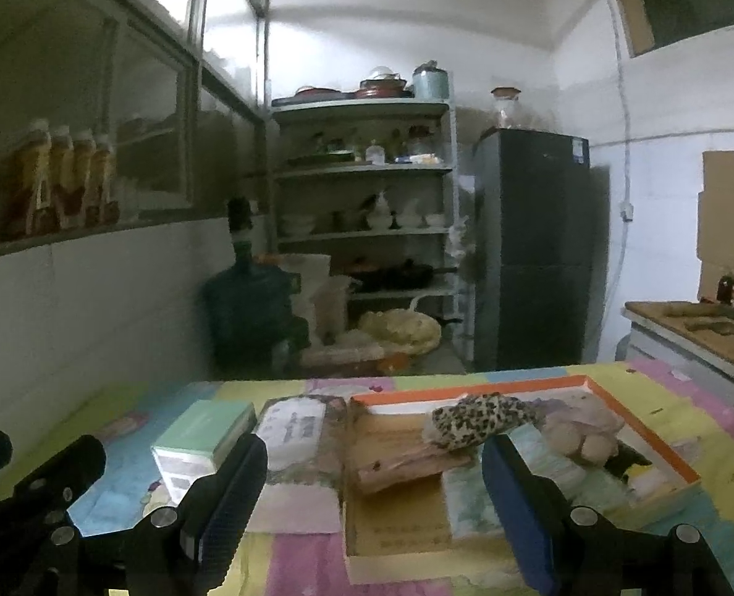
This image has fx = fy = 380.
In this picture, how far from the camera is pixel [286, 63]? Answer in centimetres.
211.8 centimetres
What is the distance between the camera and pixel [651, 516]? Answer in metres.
0.197 metres
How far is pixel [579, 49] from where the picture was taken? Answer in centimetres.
180.2 centimetres
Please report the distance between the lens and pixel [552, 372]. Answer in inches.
20.1 inches
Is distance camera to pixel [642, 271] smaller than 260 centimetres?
yes
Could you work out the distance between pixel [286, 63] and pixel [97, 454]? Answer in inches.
102.4 inches
